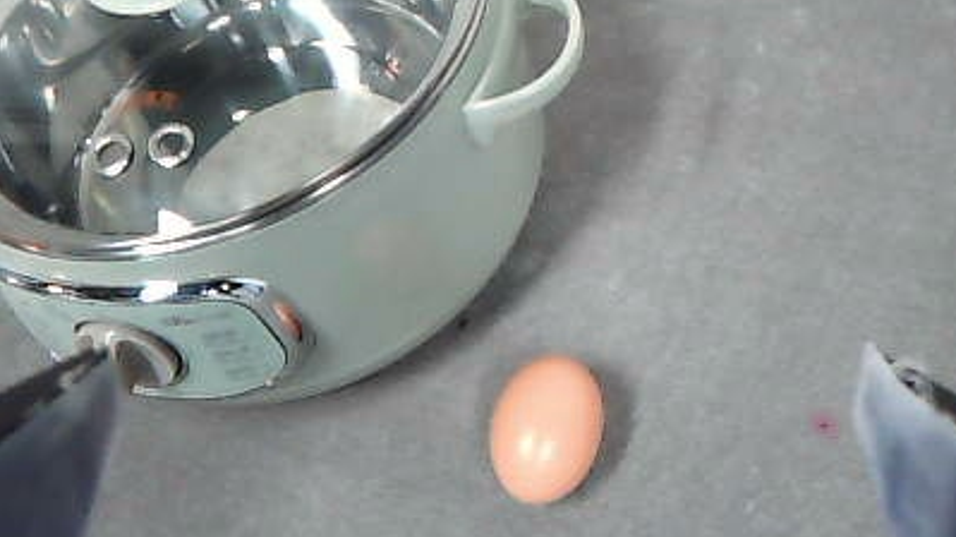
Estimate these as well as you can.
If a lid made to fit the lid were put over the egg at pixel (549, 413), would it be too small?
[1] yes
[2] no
2
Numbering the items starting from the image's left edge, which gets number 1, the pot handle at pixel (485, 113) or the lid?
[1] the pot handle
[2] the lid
2
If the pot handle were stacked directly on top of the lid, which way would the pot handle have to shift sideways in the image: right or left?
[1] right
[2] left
2
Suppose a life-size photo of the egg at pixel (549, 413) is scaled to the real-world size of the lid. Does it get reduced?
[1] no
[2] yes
1
